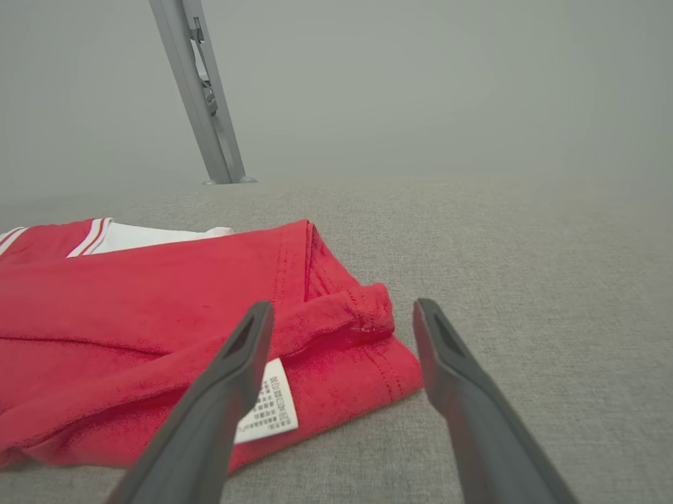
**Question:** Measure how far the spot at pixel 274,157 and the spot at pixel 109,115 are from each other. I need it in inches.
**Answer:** 11.5in

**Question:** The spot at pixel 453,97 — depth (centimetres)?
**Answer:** 56.3cm

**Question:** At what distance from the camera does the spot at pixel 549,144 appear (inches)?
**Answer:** 23.1in

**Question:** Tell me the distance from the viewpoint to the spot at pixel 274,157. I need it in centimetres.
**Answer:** 65.3cm

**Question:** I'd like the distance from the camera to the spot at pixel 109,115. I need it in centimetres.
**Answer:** 61.8cm

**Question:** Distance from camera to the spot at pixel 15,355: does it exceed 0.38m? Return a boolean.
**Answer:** false

